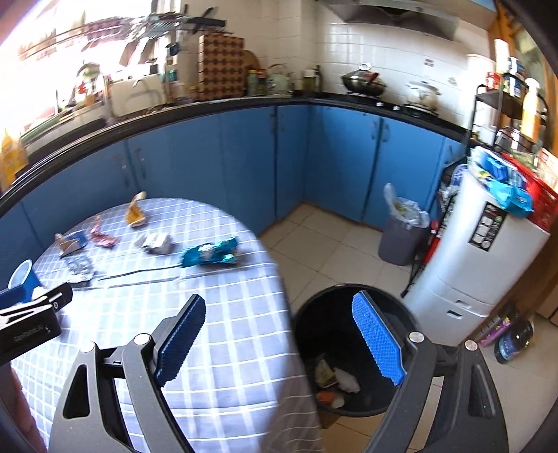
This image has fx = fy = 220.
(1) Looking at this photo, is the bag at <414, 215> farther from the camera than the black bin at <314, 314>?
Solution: Yep.
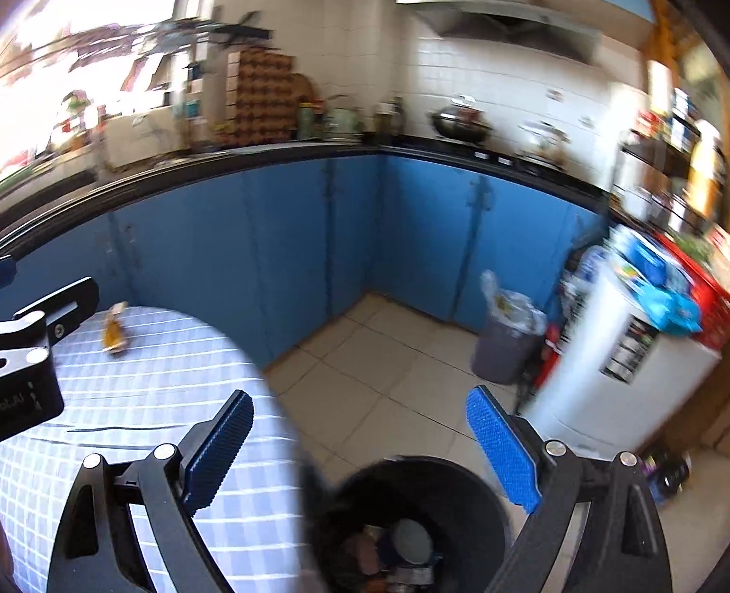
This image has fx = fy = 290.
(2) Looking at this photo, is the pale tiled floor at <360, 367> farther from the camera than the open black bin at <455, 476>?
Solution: Yep.
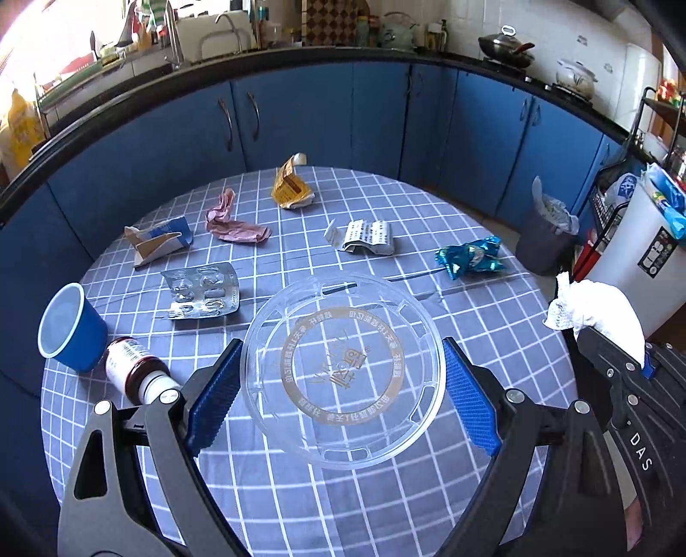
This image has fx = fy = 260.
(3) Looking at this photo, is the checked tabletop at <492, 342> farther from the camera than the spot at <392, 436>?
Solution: Yep.
